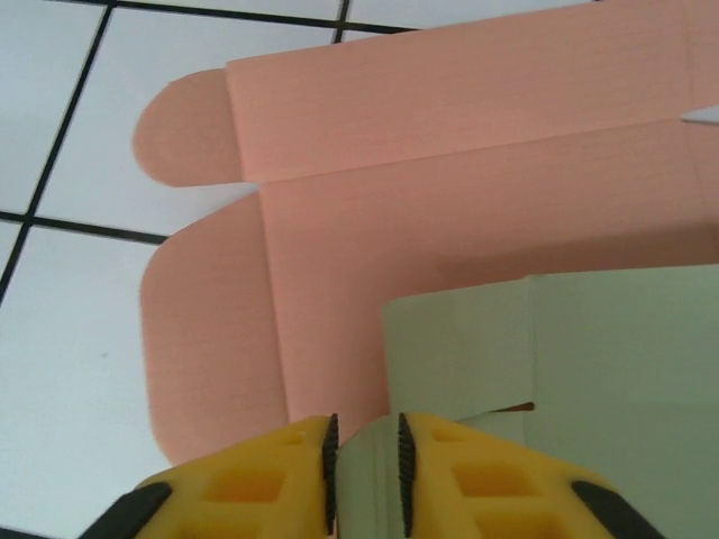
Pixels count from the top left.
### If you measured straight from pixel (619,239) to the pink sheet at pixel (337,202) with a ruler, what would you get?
Estimated: 9.6 centimeters.

